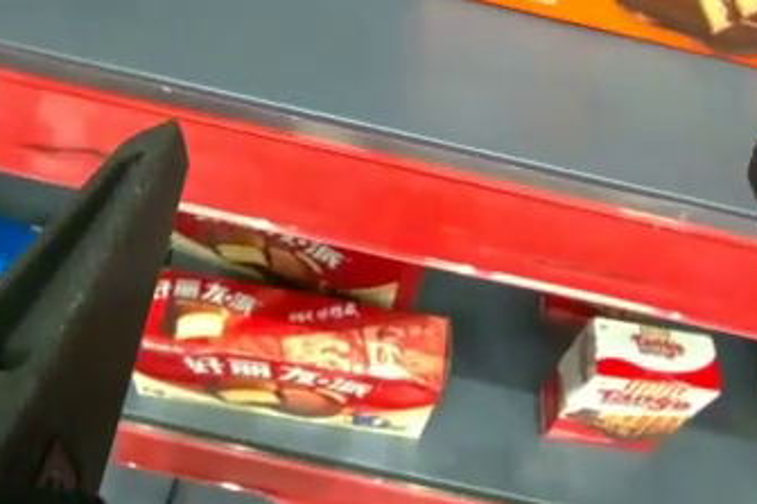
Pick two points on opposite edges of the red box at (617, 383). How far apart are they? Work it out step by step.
Real size: about 12.6 cm
Edge pixels: (552, 374), (718, 397)
Apparent size = sqrt((718 - 552)^2 + (397 - 374)^2) = 168 px
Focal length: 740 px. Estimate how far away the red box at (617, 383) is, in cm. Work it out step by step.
Distance from the camera = focal length * real size / apparent size = 740 * 12.6 / 168 = 55.5 cm
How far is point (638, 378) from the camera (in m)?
0.54
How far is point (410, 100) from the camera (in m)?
0.28
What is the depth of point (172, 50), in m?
0.27
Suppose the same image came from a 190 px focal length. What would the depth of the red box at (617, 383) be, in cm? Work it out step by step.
Distance from the camera = focal length * real size / apparent size = 190 * 12.6 / 168 = 14.2 cm
